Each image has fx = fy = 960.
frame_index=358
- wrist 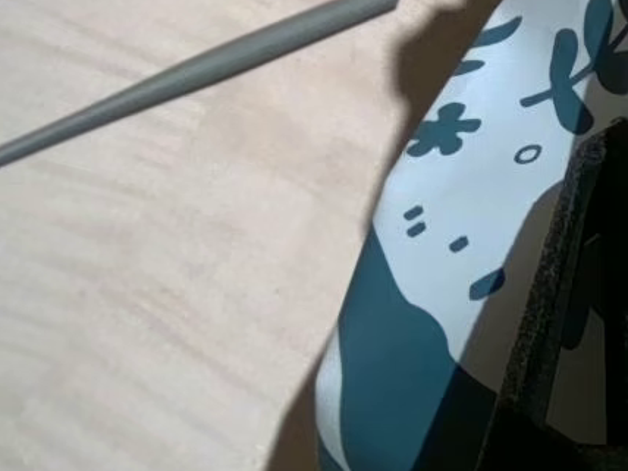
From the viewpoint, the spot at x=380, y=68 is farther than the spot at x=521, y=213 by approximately 23 cm.
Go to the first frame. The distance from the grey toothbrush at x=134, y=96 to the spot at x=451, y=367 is 23 cm.
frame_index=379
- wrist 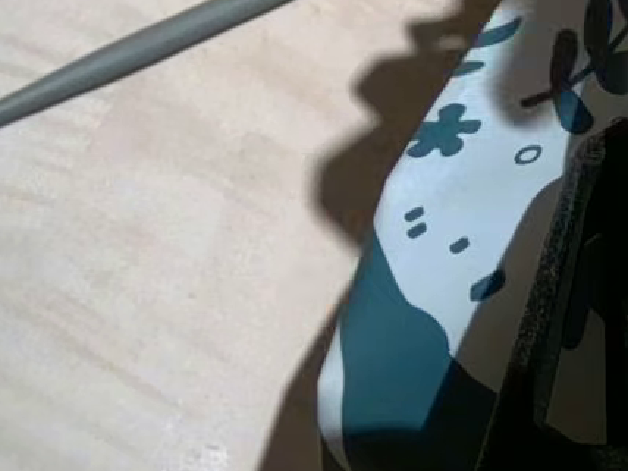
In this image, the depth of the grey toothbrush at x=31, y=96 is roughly 32 cm.
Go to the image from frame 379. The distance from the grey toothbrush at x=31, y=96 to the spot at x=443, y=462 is 24 cm.
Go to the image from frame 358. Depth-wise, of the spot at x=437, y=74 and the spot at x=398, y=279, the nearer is the spot at x=398, y=279.
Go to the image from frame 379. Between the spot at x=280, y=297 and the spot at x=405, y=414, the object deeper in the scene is the spot at x=280, y=297.
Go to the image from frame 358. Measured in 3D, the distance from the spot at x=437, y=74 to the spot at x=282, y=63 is 6 cm.
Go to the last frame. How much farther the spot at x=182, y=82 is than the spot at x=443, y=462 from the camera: 22 cm.
